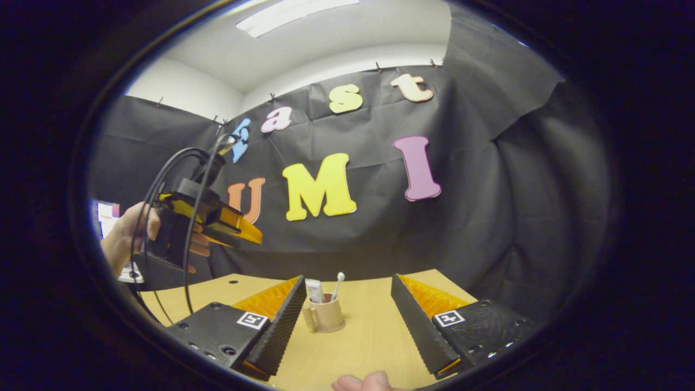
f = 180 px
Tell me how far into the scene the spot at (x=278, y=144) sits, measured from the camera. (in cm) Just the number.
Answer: 91.8
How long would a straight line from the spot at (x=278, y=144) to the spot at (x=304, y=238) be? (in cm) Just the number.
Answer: 62.7
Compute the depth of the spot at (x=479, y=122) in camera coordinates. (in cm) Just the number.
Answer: 59.0
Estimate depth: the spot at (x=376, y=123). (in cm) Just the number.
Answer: 78.0
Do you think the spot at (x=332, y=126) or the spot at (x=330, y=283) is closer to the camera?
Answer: spot at (x=330, y=283)
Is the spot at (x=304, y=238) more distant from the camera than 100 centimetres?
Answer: no
